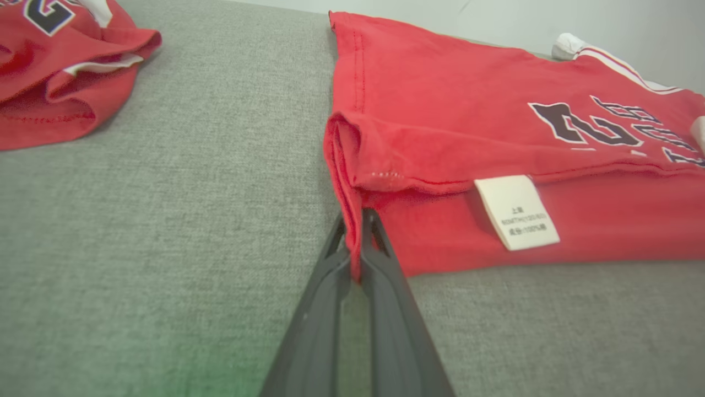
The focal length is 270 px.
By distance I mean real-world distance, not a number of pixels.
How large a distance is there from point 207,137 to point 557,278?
0.566 ft

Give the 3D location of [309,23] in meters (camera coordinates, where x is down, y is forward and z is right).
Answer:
(-0.166, 0.229, -0.039)

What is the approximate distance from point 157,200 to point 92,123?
5.4 cm

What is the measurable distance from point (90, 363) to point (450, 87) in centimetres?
23.3

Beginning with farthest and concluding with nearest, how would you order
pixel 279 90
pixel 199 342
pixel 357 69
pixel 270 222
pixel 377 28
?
pixel 377 28 → pixel 357 69 → pixel 279 90 → pixel 270 222 → pixel 199 342

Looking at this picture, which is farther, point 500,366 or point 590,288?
point 590,288

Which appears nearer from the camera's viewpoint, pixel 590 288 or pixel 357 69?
pixel 590 288

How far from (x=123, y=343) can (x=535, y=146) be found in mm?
201

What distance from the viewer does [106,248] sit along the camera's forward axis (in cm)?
9.1

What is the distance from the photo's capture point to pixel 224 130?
0.129 m

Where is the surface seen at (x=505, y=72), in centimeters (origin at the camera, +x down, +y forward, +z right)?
(-12.2, 22.7, 13.3)

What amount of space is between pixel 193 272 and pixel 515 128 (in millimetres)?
199

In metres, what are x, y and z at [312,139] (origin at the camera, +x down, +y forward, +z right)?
(-0.036, 0.134, -0.021)

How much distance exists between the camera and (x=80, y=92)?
0.365 ft

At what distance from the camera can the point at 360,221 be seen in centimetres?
9.6

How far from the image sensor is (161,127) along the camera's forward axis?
125 millimetres

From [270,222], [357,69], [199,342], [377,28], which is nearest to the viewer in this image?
[199,342]

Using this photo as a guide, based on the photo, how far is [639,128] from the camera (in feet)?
0.675

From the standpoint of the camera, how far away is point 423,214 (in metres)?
0.121

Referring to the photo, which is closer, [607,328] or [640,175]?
[607,328]

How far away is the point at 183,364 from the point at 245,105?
0.402 feet

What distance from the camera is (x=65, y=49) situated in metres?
0.115

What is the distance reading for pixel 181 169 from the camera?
113 mm
